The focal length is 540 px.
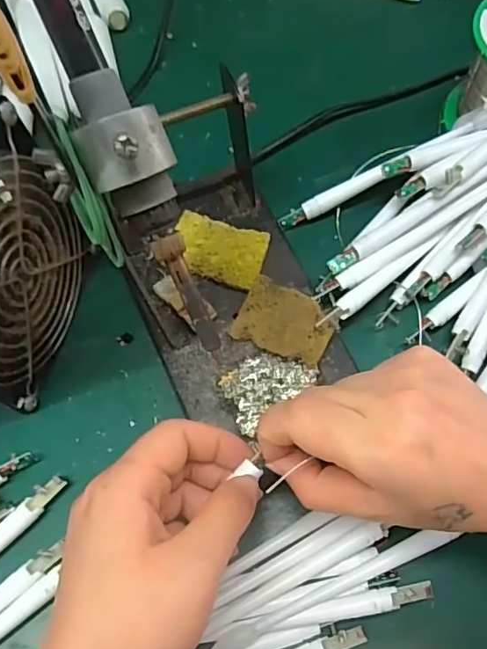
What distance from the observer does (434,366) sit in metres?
0.22

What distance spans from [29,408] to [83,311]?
6.7 cm

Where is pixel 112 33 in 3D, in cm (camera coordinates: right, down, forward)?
(-9.0, -20.3, 42.8)

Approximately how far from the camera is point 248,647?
240mm

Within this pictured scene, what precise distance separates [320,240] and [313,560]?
200 millimetres

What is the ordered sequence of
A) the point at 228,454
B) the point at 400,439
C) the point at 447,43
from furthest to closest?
1. the point at 447,43
2. the point at 228,454
3. the point at 400,439

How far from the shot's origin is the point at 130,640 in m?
0.18

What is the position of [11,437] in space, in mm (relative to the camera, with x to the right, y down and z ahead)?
(-131, 66, 318)

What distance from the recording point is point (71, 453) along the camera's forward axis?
0.31 m

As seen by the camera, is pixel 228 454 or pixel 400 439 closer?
pixel 400 439

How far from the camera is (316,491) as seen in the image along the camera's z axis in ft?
0.74

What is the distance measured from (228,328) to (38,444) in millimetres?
126

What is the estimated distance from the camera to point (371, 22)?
1.391 feet

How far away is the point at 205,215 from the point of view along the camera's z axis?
1.155 feet

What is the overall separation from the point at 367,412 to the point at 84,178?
0.13 m

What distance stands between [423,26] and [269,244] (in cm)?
21.9

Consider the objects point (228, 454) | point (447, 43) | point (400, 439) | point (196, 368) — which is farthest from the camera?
point (447, 43)

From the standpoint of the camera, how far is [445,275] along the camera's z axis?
0.33 meters

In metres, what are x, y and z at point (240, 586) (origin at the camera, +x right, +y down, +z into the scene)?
(-0.002, 0.129, 0.253)

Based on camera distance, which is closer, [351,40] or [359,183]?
[359,183]

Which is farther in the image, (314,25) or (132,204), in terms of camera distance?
(314,25)

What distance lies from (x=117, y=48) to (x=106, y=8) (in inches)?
1.15

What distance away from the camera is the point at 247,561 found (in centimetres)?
26.0
